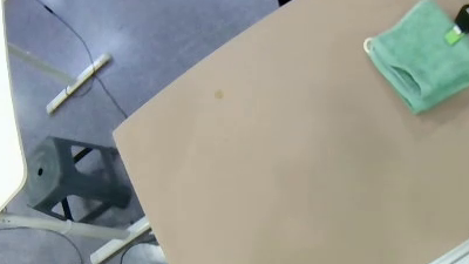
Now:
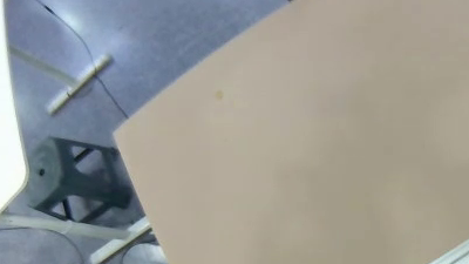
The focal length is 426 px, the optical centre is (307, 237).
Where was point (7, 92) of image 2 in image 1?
[7, 91]
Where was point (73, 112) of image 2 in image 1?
[72, 111]
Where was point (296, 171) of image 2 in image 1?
[295, 171]
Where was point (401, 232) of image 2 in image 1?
[401, 232]
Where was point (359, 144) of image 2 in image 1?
[359, 144]
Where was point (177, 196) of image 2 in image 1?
[177, 196]
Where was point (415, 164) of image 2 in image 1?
[415, 164]
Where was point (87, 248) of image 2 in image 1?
[86, 248]
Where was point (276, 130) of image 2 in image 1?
[275, 130]
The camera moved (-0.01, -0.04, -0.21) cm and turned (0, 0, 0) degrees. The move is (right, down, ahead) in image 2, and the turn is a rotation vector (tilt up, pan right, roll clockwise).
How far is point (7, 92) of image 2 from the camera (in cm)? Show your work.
Same point in image 1: (7, 91)
Lens distortion: too large to triangulate
Depth by eye ≈ 101.8 cm
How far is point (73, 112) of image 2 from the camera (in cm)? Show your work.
Same point in image 1: (72, 111)
Lens distortion: too large to triangulate
Depth by eye ≈ 205.9 cm
